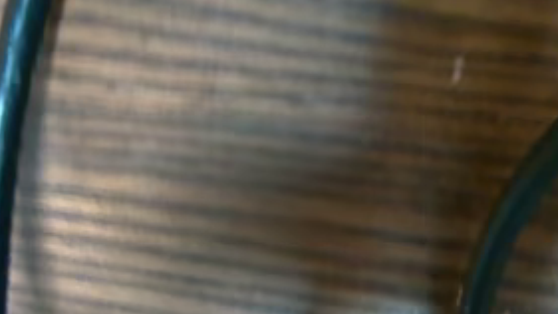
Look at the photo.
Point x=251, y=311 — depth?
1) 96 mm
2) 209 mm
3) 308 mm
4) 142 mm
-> 1)
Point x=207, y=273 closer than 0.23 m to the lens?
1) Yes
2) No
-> 1)
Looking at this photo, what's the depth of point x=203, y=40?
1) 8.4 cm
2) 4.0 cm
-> 1)
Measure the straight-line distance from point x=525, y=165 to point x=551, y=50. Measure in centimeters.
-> 1.4 cm
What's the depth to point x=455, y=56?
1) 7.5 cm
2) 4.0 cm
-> 1)
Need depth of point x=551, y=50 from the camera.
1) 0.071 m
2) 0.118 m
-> 1)
